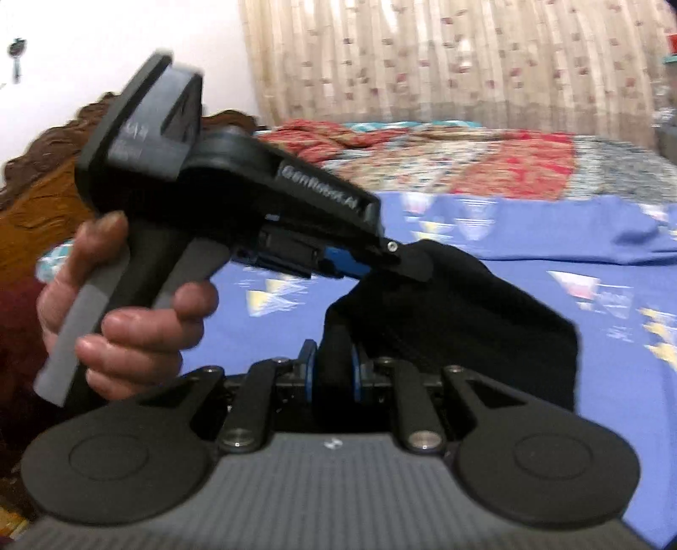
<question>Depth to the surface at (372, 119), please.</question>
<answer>I'd say 1.330 meters.</answer>
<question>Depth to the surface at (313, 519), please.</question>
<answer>I'd say 0.037 meters.</answer>
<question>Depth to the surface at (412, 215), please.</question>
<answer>I'd say 0.614 meters.</answer>
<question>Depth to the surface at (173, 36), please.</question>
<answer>I'd say 1.037 meters.</answer>
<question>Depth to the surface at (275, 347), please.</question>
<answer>I'd say 0.389 meters.</answer>
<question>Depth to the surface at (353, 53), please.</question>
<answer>I'd say 1.194 meters.</answer>
